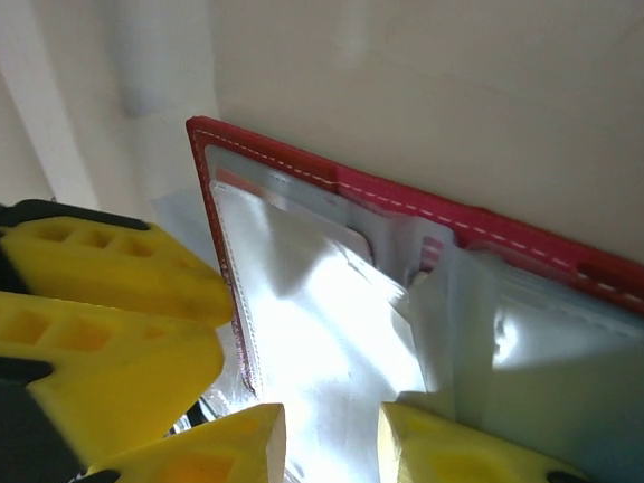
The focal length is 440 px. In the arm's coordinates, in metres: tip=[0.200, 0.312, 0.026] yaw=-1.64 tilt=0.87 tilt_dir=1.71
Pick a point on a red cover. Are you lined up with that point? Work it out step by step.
Red cover: at (638, 289)
Going straight down, the gripper lands at: (376, 392)
Gap right in the picture ≈ 0.036 m
Gap up in the picture ≈ 0.052 m
Picture right, in the arm's axes = (cos(yaw), sin(yaw)) = (cos(-1.64), sin(-1.64)) = (-0.069, -0.998)
Picture up, in the arm's axes = (-sin(yaw), cos(yaw)) = (0.998, -0.069)
Move = gap right × picture right + gap up × picture up = 0.036 × (-0.069, -0.998) + 0.052 × (0.998, -0.069) = (0.049, -0.040) m
Goal = tip + move = (0.200, 0.312) + (0.049, -0.040) = (0.249, 0.272) m
Length of the move = √(0.049² + (-0.040)²) = 0.063 m
Lined up (within 0.02 m)? 0.063 ≥ 0.02, so no
